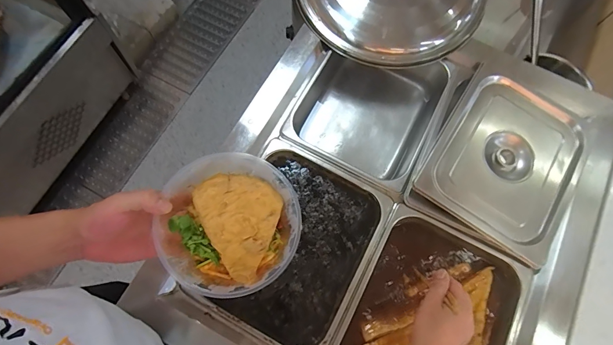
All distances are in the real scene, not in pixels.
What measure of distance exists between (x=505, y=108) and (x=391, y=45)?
25.5 centimetres

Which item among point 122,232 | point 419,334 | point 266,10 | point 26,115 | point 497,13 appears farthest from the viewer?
point 266,10

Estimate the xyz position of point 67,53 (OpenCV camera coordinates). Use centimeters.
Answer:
(-64.1, -31.8, 92.4)

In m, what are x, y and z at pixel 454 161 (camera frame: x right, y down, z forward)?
(0.271, -0.020, 0.631)

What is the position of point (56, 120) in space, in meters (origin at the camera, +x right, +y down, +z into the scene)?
(-0.737, -0.153, 1.016)

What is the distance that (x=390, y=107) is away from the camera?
77.8 centimetres

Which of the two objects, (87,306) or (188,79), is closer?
(87,306)

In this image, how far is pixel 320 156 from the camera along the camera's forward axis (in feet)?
2.17

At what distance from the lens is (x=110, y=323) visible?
35.4 cm

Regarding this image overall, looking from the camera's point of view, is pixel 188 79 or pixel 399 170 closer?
pixel 399 170

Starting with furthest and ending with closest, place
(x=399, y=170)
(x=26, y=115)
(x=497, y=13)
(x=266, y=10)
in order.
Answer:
1. (x=266, y=10)
2. (x=497, y=13)
3. (x=26, y=115)
4. (x=399, y=170)

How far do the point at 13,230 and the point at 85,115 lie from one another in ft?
3.05

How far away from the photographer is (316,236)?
619 millimetres

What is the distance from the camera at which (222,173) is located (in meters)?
0.43

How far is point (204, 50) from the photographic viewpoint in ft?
4.84

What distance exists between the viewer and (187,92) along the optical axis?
1423 mm

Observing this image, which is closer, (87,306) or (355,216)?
(87,306)

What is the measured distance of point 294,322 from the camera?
56.4 centimetres

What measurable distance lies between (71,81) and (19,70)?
0.400 ft

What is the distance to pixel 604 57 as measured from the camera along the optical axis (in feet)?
3.02

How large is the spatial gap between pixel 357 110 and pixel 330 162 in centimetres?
17.9

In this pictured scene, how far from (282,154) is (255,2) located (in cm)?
113.1

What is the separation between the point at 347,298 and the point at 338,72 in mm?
482
